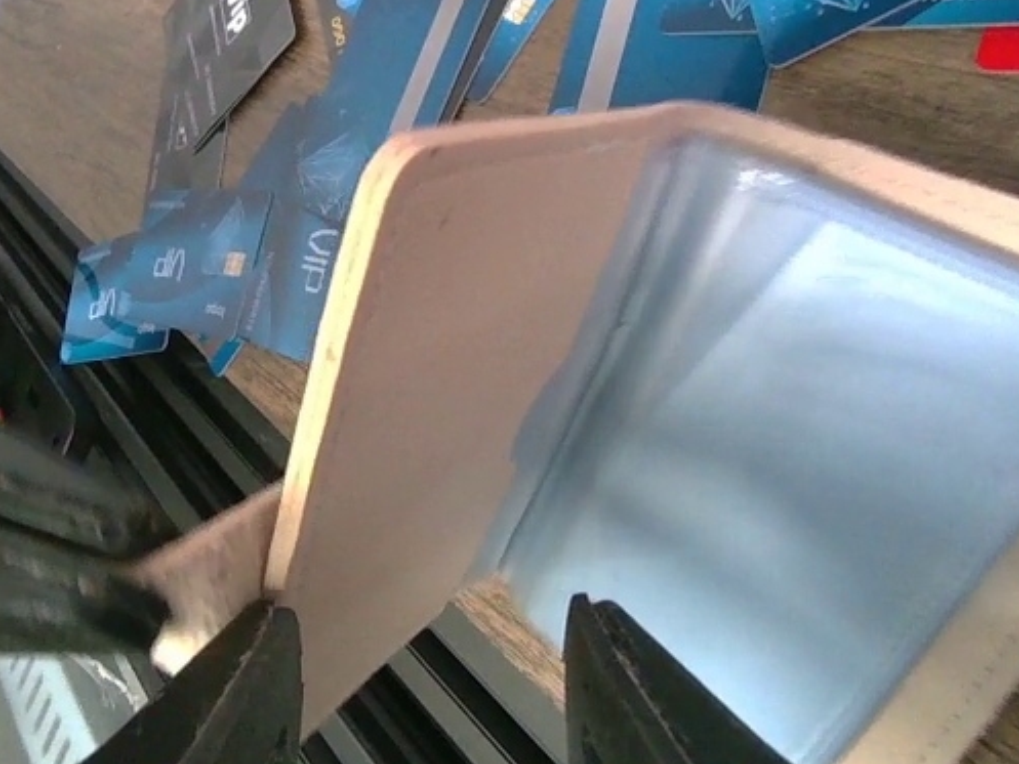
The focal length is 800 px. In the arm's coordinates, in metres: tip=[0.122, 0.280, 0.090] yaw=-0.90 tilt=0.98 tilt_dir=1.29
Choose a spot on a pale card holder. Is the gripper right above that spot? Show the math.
Pale card holder: pixel (739, 355)
Spot straight below the gripper: (664, 638)
Error right in the image: about 0.020 m
Error up in the image: about 0.046 m
Image right, in the arm's axes = (cos(yaw), sin(yaw)) = (cos(-0.90), sin(-0.90)) = (0.622, -0.783)
Image up, in the arm's axes = (-sin(yaw), cos(yaw)) = (0.783, 0.622)
Move = error right * image right + error up * image up = 0.020 * (0.622, -0.783) + 0.046 * (0.783, 0.622) = (0.048, 0.013) m
Target = tip + move = (0.122, 0.280) + (0.048, 0.013) = (0.170, 0.293) m
Distance to move = sqrt(0.048^2 + 0.013^2) = 0.050 m
Lined up (within 0.02 m)? 0.050 >= 0.02, so no
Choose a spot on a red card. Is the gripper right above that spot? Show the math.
Red card: pixel (1011, 48)
Spot straight below the gripper: (664, 638)
Error right in the image: about 0.066 m
Error up in the image: about 0.097 m
Image right, in the arm's axes = (cos(yaw), sin(yaw)) = (cos(-0.90), sin(-0.90)) = (0.622, -0.783)
Image up, in the arm's axes = (-sin(yaw), cos(yaw)) = (0.783, 0.622)
Move = error right * image right + error up * image up = 0.066 * (0.622, -0.783) + 0.097 * (0.783, 0.622) = (0.117, 0.009) m
Target = tip + move = (0.122, 0.280) + (0.117, 0.009) = (0.239, 0.289) m
Distance to move = sqrt(0.117^2 + 0.009^2) = 0.117 m
Lined up (within 0.02 m)? 0.117 >= 0.02, so no
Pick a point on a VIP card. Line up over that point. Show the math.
VIP card: pixel (620, 62)
Spot straight below the gripper: (664, 638)
Error right in the image: about -0.005 m
Error up in the image: about 0.129 m
Image right, in the arm's axes = (cos(yaw), sin(yaw)) = (cos(-0.90), sin(-0.90)) = (0.622, -0.783)
Image up, in the arm's axes = (-sin(yaw), cos(yaw)) = (0.783, 0.622)
Move = error right * image right + error up * image up = -0.005 * (0.622, -0.783) + 0.129 * (0.783, 0.622) = (0.098, 0.084) m
Target = tip + move = (0.122, 0.280) + (0.098, 0.084) = (0.220, 0.364) m
Distance to move = sqrt(0.098^2 + 0.084^2) = 0.129 m
Already lined up (within 0.02 m)? 0.129 >= 0.02, so no
